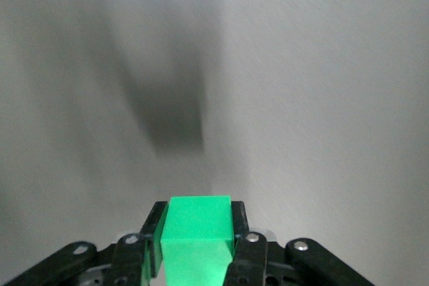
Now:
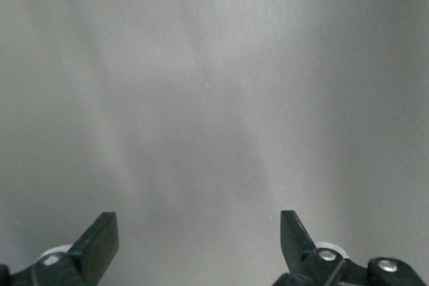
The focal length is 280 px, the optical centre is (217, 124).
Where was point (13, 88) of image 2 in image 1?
[72, 236]
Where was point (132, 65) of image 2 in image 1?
hidden
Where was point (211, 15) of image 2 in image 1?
[314, 199]
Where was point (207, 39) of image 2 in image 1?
[303, 218]
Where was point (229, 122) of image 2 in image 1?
hidden
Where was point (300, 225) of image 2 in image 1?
on the gripper
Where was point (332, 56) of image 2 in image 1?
[416, 244]
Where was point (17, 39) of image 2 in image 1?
[87, 194]
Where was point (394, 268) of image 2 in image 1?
on the gripper
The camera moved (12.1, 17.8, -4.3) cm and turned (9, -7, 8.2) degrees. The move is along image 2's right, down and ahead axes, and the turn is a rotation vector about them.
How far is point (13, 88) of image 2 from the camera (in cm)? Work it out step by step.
Same point in image 1: (72, 236)
Lens distortion: small
Without the rotation = (72, 236) rotated by (-9, 7, -8.2) degrees = (124, 302)
Parallax in y = 302 - 88 = 214 px
Pixels from centre = 302 - 124 = 178 px
Depth = (focal length × move down - pixels from centre × move ahead) / parallax = (280 × 17.8 - 178 × (-4.3)) / 214 = (4984 - (-765.4)) / 214 = 5749.4 / 214 = 26.9 cm
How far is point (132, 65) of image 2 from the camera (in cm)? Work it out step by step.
Same point in image 1: hidden, so can't triangulate
Depth ≈ 25.9 cm
